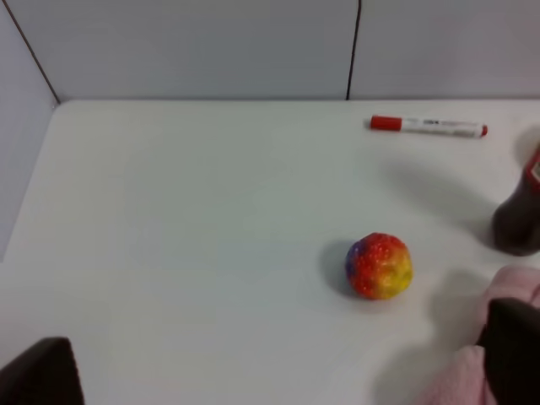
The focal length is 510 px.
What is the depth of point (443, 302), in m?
0.52
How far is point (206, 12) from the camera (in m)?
0.59
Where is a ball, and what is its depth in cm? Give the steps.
Location: (379, 265)
Endpoints: (373, 233), (384, 298)
Size in pixels = √((384 - 373)² + (298 - 233)²) = 66 px
Actual size ≈ 6.3 cm
Depth = focal length · actual size / size in pixels = 510 · 6.3 / 66 = 48.7 cm
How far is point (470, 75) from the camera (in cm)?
65.7
